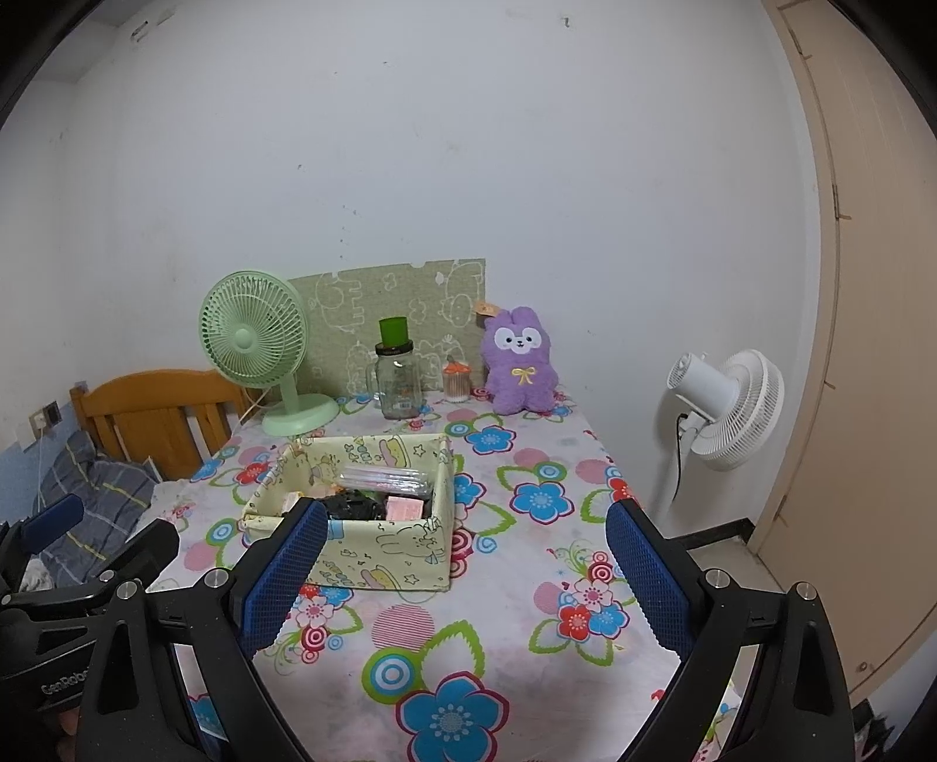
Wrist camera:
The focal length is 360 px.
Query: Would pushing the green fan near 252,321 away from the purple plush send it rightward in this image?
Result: no
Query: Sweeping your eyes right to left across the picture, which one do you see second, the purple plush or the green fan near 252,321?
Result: the green fan
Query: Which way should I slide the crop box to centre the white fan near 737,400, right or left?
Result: right
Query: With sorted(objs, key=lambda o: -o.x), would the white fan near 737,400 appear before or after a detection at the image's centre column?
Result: before
